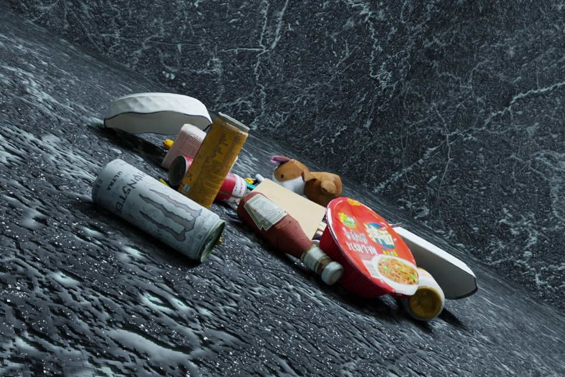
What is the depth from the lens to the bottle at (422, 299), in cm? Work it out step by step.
Edge pixels: (431, 275), (410, 316)
Real span across the line of sight ≈ 8.1 cm
Span in the image = √((431 − 410)² + (316 − 275)²) = 46 px
Focal length ≈ 530 px
Depth = focal length × real span ÷ span in the image = 530 × 8.1 ÷ 46 = 93.3 cm
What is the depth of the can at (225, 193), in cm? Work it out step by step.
Edge pixels: (168, 168), (246, 191)
Real span across the line of sight ≈ 14.0 cm
Span in the image = √((246 − 168)² + (191 − 168)²) = 81 px
Depth = focal length × real span ÷ span in the image = 530 × 14.0 ÷ 81 = 91.6 cm
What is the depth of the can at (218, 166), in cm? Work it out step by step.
Edge pixels: (235, 119), (193, 200)
Real span across the line of sight ≈ 14.2 cm
Span in the image = √((235 − 193)² + (200 − 119)²) = 91 px
Depth = focal length × real span ÷ span in the image = 530 × 14.2 ÷ 91 = 82.7 cm
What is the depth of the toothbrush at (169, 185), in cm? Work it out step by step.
Edge pixels: (162, 178), (221, 243)
Real span across the line of sight ≈ 12.4 cm
Span in the image = √((221 − 162)² + (243 − 178)²) = 88 px
Depth = focal length × real span ÷ span in the image = 530 × 12.4 ÷ 88 = 74.7 cm
